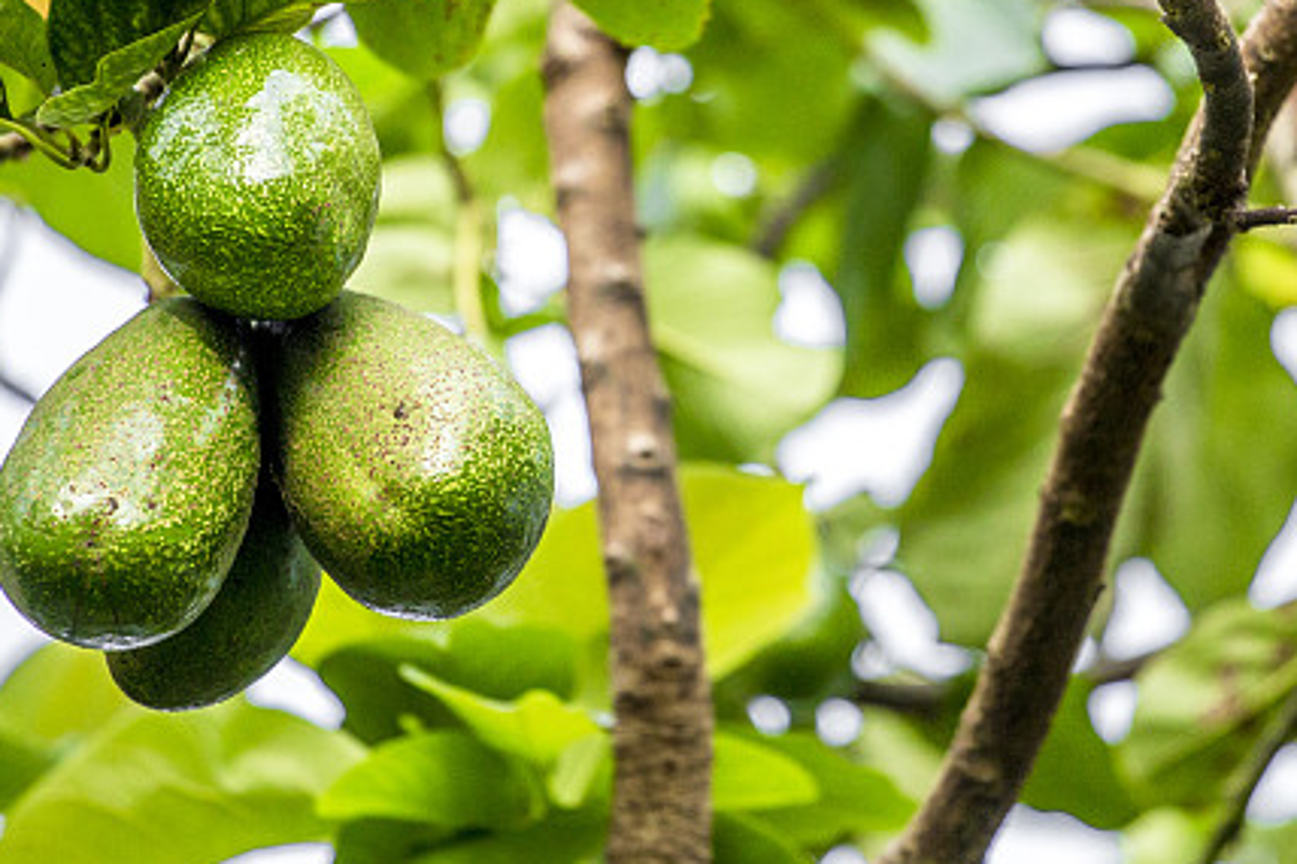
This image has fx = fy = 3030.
> Let me know the length of the green avocado fruit at (131, 480). Measure in cm. Tell me briefly.
9.8 centimetres, roughly.
> Give me the width of the cluster of avocado at (259, 410), please. Measure in cm. Tell me briefly.
Best guess: 18.3 centimetres.
> need width of the green avocado fruit at (131, 480)
Measure in cm. Tell me briefly.
Just about 6.6 centimetres.
> Not the pixel distance, the real one: how far is the cluster of avocado at (259, 410) from the thick tree branch at (628, 519)? Measure in cm. Tell me briefly.
approx 34.8 centimetres
> In three-dimensional space, how far apart are the green avocado fruit at (131, 480) and the green leaf at (137, 826)? Measure in cm. Tell me briefly.
42.0 centimetres or so.
> Which one is more distant from the lens: the thick tree branch at (628, 519) or the cluster of avocado at (259, 410)? Tell me briefly.
the thick tree branch
